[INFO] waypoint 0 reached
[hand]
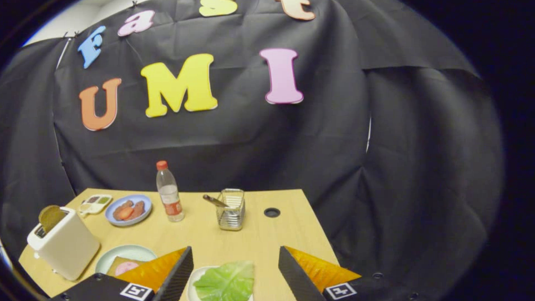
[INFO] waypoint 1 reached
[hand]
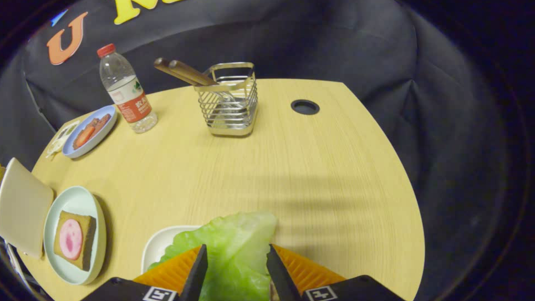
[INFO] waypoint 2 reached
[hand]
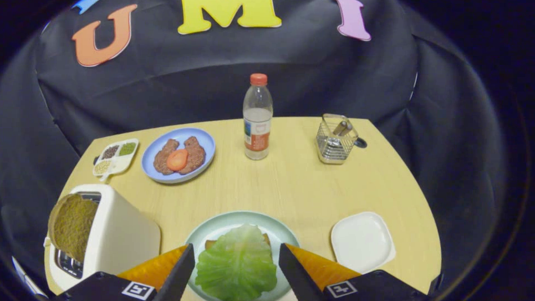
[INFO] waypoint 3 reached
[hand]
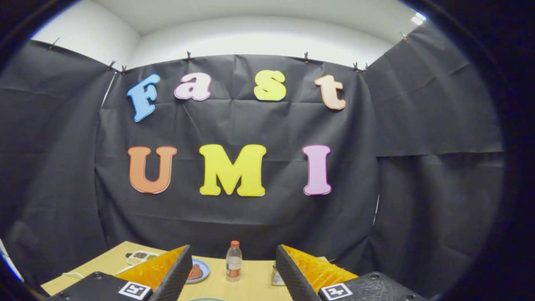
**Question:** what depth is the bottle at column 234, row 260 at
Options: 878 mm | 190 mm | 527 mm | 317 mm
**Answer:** 527 mm

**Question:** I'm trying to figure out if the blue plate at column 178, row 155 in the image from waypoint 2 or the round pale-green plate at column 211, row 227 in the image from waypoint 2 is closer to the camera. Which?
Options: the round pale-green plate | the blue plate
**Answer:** the round pale-green plate

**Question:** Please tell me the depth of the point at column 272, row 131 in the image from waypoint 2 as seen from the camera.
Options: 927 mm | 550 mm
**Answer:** 550 mm

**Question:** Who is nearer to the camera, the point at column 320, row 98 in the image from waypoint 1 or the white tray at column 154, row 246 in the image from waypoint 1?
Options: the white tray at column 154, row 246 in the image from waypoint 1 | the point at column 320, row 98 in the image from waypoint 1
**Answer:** the white tray at column 154, row 246 in the image from waypoint 1

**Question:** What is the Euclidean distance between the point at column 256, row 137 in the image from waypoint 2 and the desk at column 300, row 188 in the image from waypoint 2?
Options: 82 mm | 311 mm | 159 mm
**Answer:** 159 mm

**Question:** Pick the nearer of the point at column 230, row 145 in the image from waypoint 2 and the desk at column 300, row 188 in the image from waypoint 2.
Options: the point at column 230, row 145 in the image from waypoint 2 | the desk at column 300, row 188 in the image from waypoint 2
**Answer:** the desk at column 300, row 188 in the image from waypoint 2

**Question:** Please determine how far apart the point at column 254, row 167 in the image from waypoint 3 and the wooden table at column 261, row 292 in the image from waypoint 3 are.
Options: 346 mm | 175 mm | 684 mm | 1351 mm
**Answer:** 684 mm

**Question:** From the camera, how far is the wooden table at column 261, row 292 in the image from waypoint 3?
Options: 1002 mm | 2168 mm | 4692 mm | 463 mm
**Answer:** 463 mm

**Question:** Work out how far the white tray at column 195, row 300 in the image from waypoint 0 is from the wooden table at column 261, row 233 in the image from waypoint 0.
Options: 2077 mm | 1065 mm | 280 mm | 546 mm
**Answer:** 280 mm

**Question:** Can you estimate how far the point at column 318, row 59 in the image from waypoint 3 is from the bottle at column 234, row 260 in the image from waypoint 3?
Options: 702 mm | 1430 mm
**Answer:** 1430 mm

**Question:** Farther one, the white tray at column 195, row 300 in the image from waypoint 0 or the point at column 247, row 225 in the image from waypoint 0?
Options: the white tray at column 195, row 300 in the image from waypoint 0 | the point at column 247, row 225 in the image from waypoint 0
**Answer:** the point at column 247, row 225 in the image from waypoint 0

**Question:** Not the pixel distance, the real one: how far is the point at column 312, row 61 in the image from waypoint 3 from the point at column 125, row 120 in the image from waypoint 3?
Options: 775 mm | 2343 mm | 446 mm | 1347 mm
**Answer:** 1347 mm

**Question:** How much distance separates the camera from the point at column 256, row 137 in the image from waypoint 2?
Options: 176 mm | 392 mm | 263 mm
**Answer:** 392 mm

